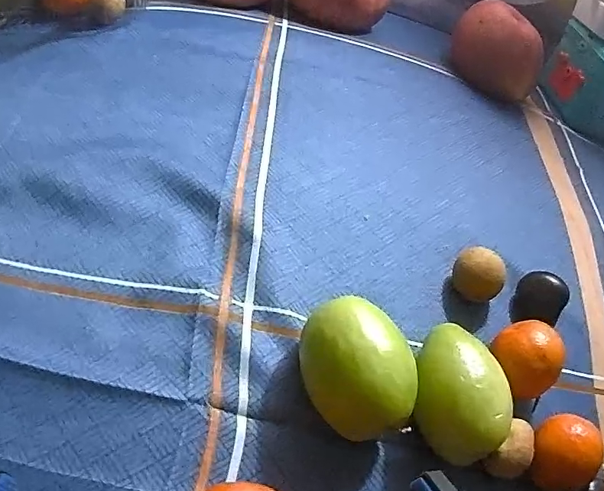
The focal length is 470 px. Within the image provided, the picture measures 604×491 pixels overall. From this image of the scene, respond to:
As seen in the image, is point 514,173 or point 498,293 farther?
point 514,173

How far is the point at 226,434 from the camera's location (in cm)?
15.1

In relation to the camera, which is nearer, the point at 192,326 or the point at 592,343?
the point at 192,326

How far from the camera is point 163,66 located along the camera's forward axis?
255mm

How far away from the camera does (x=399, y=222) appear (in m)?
0.228

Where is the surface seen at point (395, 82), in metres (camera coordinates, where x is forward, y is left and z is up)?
(0.302, -0.066, 0.111)

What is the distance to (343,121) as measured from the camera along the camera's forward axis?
0.262m

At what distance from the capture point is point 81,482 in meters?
0.127

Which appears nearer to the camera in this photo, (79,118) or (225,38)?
(79,118)

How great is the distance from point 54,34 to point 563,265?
0.345 m

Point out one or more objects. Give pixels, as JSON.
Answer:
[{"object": "teal box", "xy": [599, 83]}]

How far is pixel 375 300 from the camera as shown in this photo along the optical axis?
19.9cm

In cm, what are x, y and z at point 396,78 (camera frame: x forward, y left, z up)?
(30.6, -6.8, 11.5)

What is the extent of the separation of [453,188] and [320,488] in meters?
0.175

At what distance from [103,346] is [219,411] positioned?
4.9cm

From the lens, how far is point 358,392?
14.3cm

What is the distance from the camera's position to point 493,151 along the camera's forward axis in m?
0.289

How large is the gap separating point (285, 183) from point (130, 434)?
134 mm
